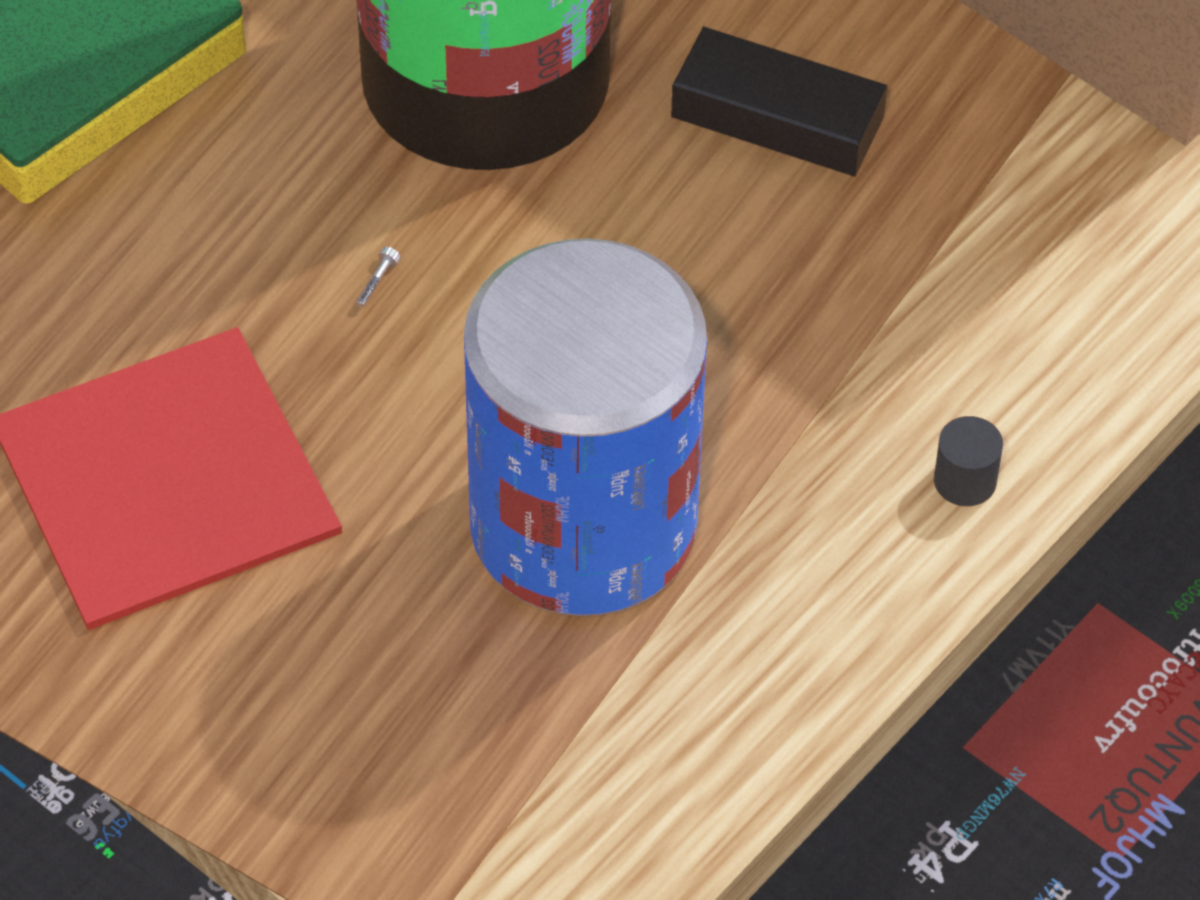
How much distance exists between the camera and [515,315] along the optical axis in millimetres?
1218

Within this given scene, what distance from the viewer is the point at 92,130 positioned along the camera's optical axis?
1378mm

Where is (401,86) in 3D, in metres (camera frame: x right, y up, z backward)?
(-0.068, 0.124, -1.369)

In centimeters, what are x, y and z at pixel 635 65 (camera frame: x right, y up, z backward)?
(1.3, 13.6, -141.8)

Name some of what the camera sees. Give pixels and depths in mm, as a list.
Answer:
- tile [165,477]: 1311 mm
- bolt [387,261]: 1361 mm

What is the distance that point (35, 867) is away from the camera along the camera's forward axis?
1.997 metres

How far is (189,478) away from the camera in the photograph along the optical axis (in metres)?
1.311

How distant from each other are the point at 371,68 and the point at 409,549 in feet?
0.602

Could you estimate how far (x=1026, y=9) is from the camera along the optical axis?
1.412 m

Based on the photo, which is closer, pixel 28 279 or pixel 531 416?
pixel 531 416

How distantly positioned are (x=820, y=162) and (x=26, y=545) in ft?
1.008

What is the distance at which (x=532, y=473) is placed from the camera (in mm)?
1222

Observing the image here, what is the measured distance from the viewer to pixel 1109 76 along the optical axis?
140.4 centimetres

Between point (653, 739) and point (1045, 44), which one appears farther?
point (1045, 44)

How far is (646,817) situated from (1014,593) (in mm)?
150

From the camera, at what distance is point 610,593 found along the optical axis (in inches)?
50.12

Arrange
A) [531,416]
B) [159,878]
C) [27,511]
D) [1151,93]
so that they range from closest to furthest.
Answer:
[531,416], [27,511], [1151,93], [159,878]

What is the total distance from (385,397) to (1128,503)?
0.868m
